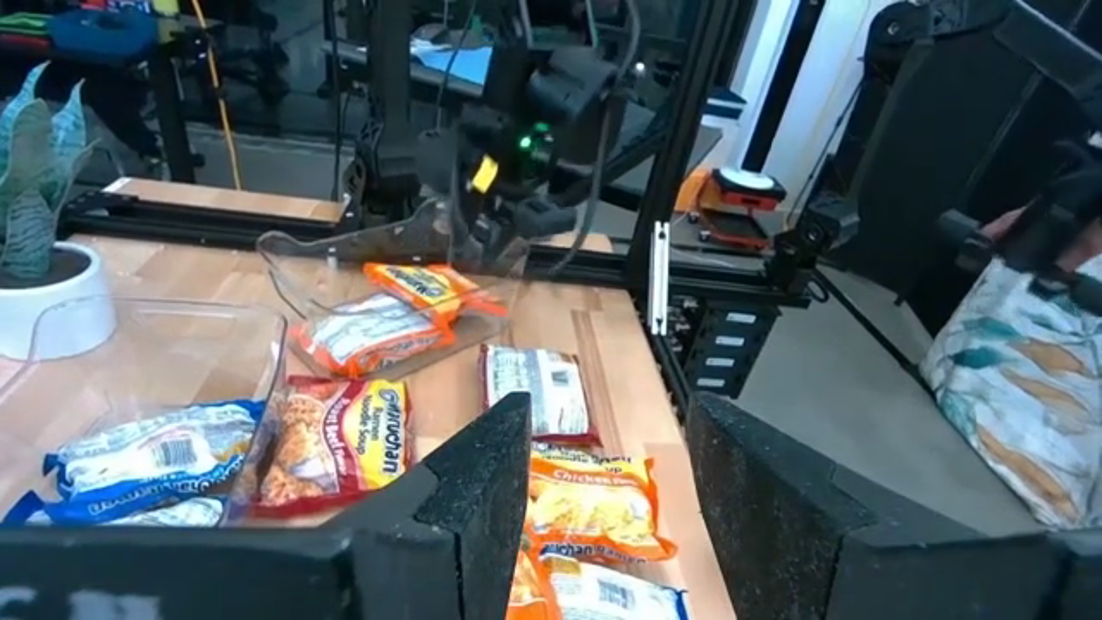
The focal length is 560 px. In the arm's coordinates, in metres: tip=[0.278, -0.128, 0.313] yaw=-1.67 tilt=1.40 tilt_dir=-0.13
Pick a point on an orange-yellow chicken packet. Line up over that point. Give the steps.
Orange-yellow chicken packet: at (591, 491)
Where the gripper would land: below the image
Gap right in the image ≈ 0.070 m
Gap up in the image ≈ 0.224 m
Image right, in the arm's axes = (cos(yaw), sin(yaw)) = (cos(-1.67), sin(-1.67)) = (-0.099, -0.995)
Image up, in the arm's axes = (-sin(yaw), cos(yaw)) = (0.995, -0.099)
Move = gap right × image right + gap up × image up = 0.070 × (-0.099, -0.995) + 0.224 × (0.995, -0.099) = (0.216, -0.092) m
Target = tip + move = (0.278, -0.128) + (0.216, -0.092) = (0.494, -0.220) m
Length of the move = √(0.216² + (-0.092)²) = 0.235 m
Lined up before moving (within 0.02 m)? 0.235 ≥ 0.02, so no
